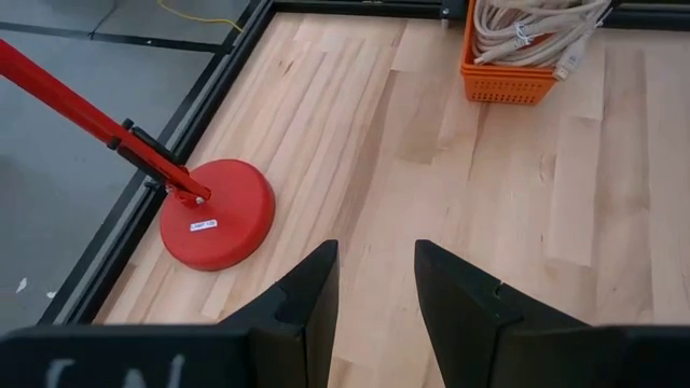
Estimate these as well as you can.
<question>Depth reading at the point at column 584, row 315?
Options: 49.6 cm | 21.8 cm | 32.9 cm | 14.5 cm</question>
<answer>32.9 cm</answer>
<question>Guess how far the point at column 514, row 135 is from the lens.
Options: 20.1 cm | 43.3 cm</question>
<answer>43.3 cm</answer>
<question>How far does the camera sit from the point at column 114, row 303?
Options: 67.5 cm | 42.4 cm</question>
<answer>42.4 cm</answer>
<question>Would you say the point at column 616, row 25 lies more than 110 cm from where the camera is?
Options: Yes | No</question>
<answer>No</answer>
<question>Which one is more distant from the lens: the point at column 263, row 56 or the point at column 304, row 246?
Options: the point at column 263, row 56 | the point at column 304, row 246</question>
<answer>the point at column 263, row 56</answer>
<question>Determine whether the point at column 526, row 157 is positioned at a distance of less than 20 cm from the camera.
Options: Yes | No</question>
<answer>No</answer>
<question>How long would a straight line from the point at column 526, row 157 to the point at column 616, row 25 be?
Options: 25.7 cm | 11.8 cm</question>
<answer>25.7 cm</answer>
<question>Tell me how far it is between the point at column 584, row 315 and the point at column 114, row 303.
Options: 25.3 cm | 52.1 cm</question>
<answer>52.1 cm</answer>
